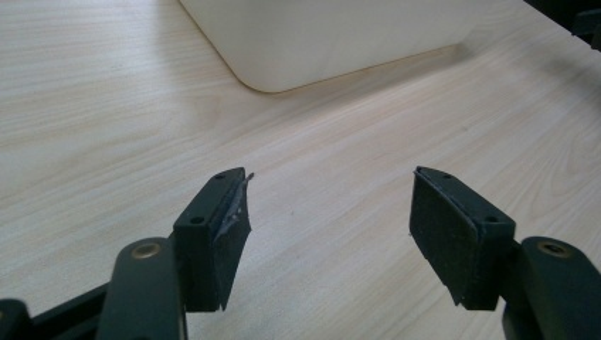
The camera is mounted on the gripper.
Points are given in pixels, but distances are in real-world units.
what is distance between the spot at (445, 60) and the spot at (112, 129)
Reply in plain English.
The straight-line distance between the spot at (445, 60) and the spot at (112, 129) is 30.5 cm.
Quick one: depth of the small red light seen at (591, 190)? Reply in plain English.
I don't see a small red light.
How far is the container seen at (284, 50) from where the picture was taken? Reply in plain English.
The container seen at (284, 50) appears at a camera distance of 18.4 cm.
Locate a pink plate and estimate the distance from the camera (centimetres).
This image doesn't seem to have a pink plate in it.
